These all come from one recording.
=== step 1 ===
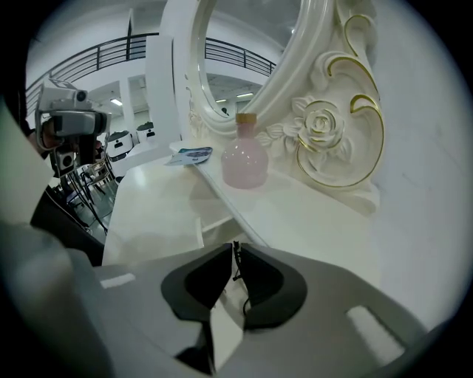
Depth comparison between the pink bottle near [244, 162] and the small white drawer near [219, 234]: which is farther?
the small white drawer

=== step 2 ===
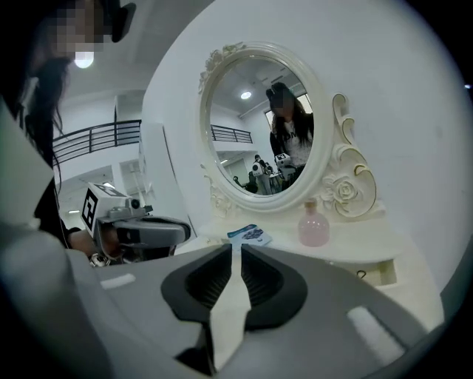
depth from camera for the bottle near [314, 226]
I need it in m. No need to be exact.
0.21 meters

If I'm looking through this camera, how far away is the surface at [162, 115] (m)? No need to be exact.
0.98 meters

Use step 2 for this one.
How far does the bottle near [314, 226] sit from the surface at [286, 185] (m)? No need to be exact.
0.16 meters

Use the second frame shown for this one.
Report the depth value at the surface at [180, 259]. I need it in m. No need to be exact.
0.07 meters

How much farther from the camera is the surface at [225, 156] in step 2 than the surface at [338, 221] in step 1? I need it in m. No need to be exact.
0.38 meters

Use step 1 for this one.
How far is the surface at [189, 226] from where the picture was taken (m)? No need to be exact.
0.22 meters

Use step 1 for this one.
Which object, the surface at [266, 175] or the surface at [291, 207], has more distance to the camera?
the surface at [266, 175]

